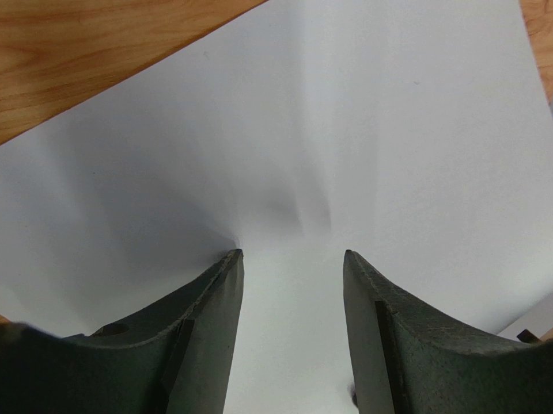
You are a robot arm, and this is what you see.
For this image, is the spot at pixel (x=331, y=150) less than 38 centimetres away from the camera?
Yep
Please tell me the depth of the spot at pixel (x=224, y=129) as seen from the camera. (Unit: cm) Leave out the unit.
12.5
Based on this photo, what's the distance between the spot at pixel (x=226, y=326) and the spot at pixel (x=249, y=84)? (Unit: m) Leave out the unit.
0.078
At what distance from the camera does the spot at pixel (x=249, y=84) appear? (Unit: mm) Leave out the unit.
124
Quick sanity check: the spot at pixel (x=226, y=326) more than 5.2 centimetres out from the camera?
Yep
